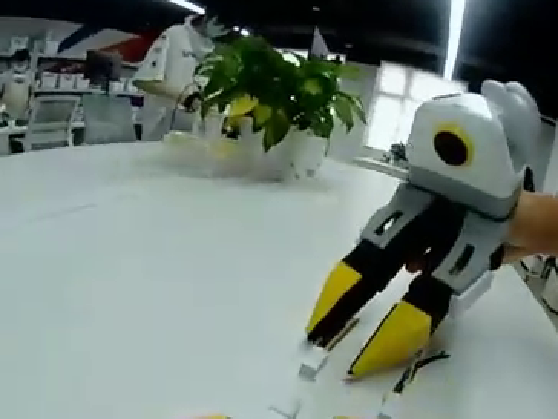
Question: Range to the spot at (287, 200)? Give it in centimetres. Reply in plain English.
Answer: Seen from the camera, the spot at (287, 200) lies at a depth of 54.8 centimetres.

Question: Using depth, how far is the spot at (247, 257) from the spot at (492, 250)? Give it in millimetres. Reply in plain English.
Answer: Measured in 3D, the distance from the spot at (247, 257) to the spot at (492, 250) is 203 millimetres.

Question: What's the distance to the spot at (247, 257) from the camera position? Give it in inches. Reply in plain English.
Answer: The spot at (247, 257) appears at a camera distance of 11.4 inches.

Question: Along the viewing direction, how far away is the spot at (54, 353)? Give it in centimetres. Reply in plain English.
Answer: The range from the camera to the spot at (54, 353) is 12.4 centimetres.

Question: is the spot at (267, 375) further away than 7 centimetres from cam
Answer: yes

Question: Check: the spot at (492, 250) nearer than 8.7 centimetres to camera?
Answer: no

